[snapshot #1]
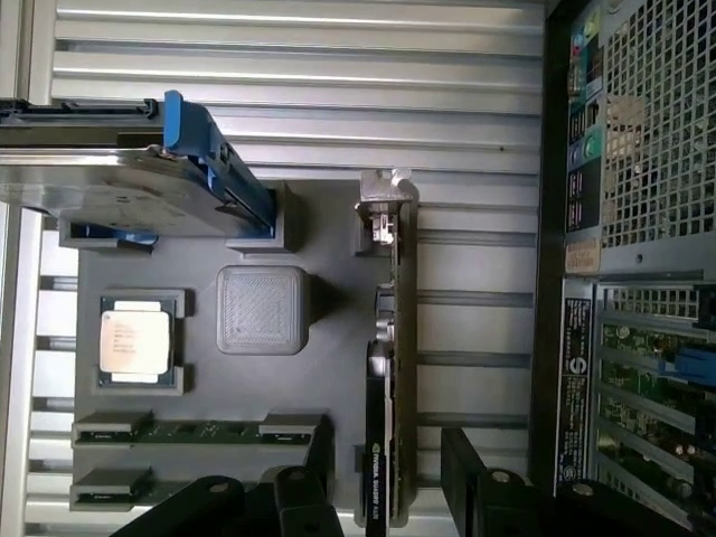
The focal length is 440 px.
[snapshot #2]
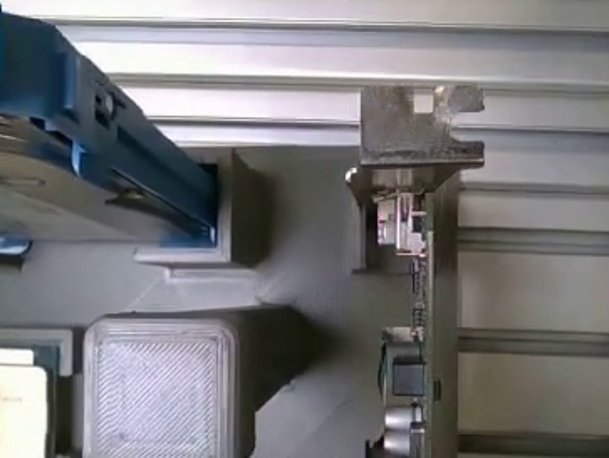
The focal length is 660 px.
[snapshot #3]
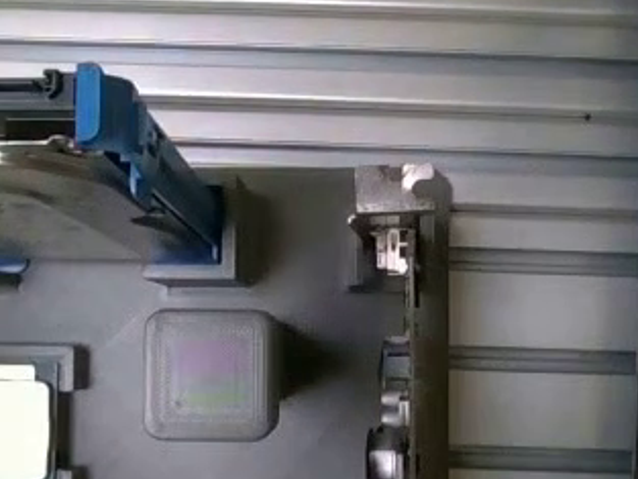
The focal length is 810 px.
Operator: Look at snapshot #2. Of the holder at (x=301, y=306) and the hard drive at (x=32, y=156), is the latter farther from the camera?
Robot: Nope
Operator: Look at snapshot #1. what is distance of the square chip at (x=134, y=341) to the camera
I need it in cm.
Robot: ~26.1 centimetres
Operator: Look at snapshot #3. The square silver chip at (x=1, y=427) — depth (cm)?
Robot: ~29.5 centimetres
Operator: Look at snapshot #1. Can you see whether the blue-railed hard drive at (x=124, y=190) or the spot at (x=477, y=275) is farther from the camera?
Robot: The spot at (x=477, y=275)
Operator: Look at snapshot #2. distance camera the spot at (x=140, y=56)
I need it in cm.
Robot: ~27.1 centimetres
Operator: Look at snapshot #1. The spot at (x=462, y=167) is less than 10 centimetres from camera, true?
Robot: Nope
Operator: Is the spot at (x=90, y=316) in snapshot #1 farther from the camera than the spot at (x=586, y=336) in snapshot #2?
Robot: Yep
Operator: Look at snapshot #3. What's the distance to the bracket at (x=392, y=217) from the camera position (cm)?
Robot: ~20.6 centimetres
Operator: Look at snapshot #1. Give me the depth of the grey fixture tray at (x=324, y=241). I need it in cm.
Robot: ~27.9 centimetres
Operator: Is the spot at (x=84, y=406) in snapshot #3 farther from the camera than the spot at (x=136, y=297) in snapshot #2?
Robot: Yep
